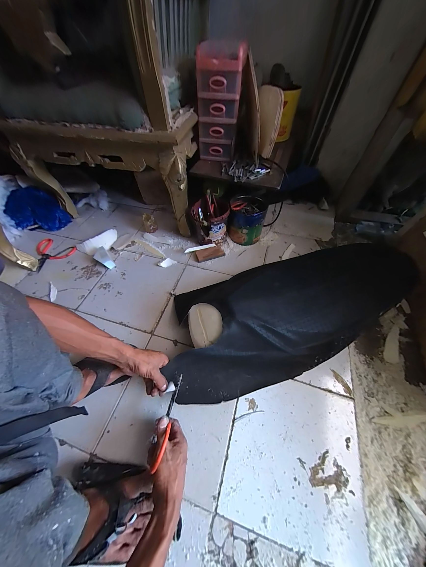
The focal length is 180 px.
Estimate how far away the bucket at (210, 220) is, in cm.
74.8
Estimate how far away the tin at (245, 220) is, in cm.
76.6
